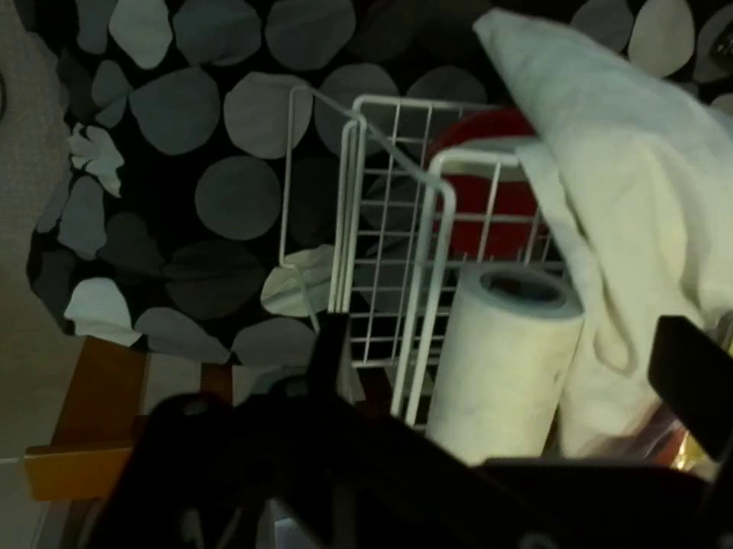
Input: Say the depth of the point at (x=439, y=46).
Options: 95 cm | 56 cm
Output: 56 cm
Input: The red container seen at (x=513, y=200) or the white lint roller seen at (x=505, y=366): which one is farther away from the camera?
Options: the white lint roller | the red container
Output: the red container
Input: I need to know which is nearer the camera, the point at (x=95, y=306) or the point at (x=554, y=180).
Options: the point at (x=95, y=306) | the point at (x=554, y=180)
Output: the point at (x=554, y=180)
